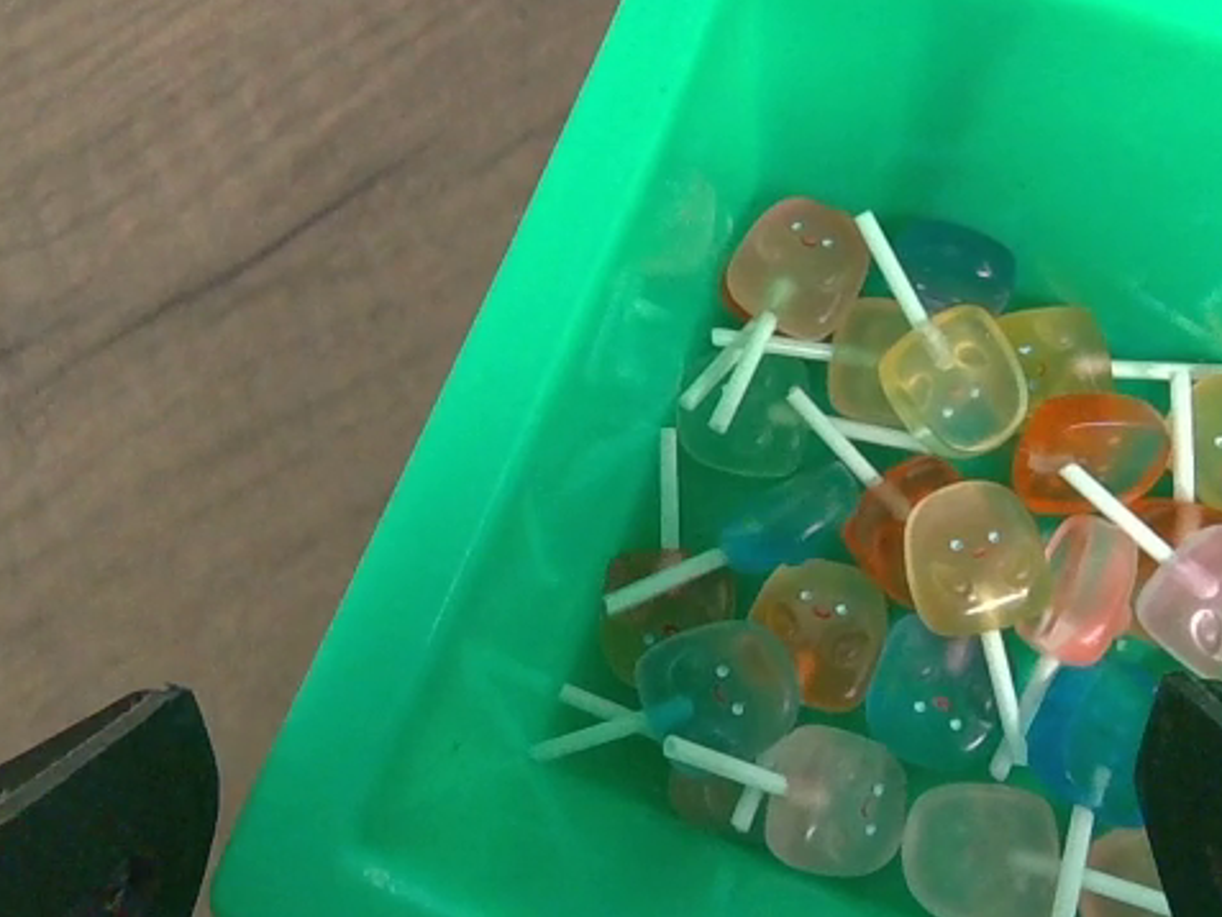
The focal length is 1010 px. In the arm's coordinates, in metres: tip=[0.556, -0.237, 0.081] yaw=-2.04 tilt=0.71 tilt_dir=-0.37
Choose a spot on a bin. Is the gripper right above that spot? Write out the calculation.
Bin: pixel (1220, 149)
Spot straight below the gripper: (707, 719)
Error right in the picture: about 0.064 m
Error up in the picture: about 0.065 m
Picture right, in the arm's axes = (cos(yaw), sin(yaw)) = (cos(-2.04), sin(-2.04)) = (-0.452, -0.892)
Picture up, in the arm's axes = (-sin(yaw), cos(yaw)) = (0.892, -0.452)
Move = error right * picture right + error up * picture up = 0.064 * (-0.452, -0.892) + 0.065 * (0.892, -0.452) = (0.029, -0.086) m
New position = tip + move = (0.556, -0.237) + (0.029, -0.086) = (0.585, -0.323) m
Length of the move = sqrt(0.029^2 + (-0.086)^2) = 0.091 m
Lined up (within 0.02 m)? 0.091 >= 0.02, so no
